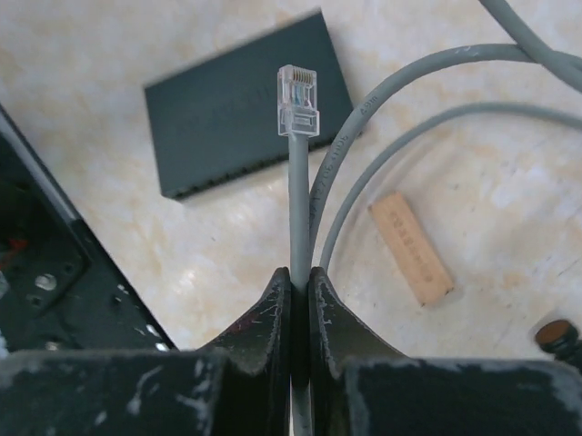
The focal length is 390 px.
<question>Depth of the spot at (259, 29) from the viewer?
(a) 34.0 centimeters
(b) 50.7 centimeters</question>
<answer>a</answer>
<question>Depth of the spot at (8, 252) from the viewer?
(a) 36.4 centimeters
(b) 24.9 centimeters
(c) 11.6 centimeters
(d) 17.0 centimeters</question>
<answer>a</answer>
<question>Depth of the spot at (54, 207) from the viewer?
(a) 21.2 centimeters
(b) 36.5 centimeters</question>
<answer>b</answer>
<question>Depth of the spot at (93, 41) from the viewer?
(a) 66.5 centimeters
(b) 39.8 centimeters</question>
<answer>b</answer>
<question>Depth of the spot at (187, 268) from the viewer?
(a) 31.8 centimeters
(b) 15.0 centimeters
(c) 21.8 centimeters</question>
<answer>a</answer>
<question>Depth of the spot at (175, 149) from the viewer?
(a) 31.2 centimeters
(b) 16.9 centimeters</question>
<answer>a</answer>
